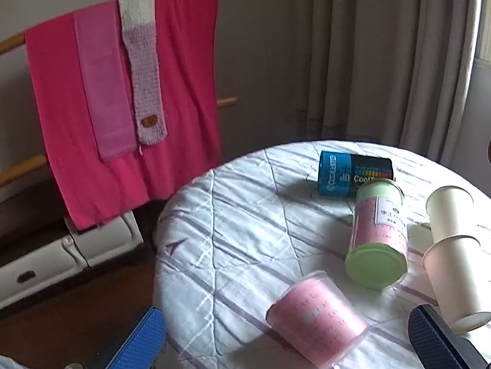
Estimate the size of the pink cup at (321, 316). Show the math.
Physical span ≈ 6.0 cm
Edges: (291, 344), (345, 296)
Span in pixels = √((345 − 291)² + (344 − 296)²) = 72 px
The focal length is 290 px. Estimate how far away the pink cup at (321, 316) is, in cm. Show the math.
Distance from the camera = focal length × physical span ÷ span in pixels = 290 × 6.0 ÷ 72 = 24.2 cm
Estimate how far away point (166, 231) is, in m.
0.38
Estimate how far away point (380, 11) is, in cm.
84.4
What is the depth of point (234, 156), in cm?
154.1
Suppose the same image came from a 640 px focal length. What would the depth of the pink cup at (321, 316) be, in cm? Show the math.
Distance from the camera = focal length × physical span ÷ span in pixels = 640 × 6.0 ÷ 72 = 53.3 cm
